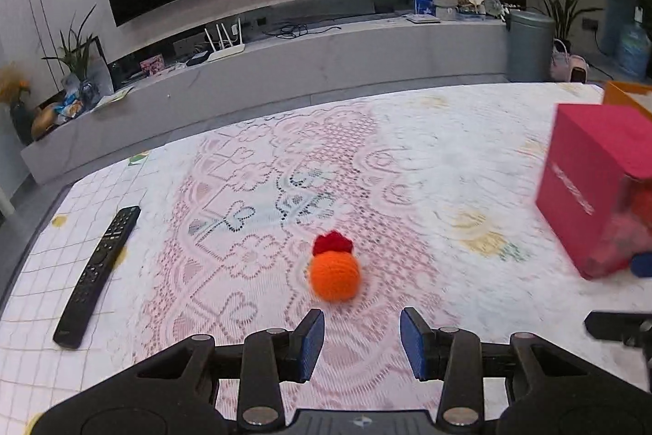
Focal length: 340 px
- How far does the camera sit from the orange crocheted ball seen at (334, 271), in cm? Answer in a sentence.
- The orange crocheted ball seen at (334, 271) sits 25.6 cm from the camera.
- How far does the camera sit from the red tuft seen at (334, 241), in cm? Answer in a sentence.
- The red tuft seen at (334, 241) sits 26.7 cm from the camera.
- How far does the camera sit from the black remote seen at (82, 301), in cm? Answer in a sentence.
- The black remote seen at (82, 301) sits 28.2 cm from the camera.
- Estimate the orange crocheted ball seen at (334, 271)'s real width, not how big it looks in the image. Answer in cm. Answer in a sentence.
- Side to side, the width of the orange crocheted ball seen at (334, 271) is about 3.9 cm.
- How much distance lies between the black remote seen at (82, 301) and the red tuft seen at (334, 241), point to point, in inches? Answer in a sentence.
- The estimated distance from the red tuft seen at (334, 241) to the black remote seen at (82, 301) is 11.8 in.
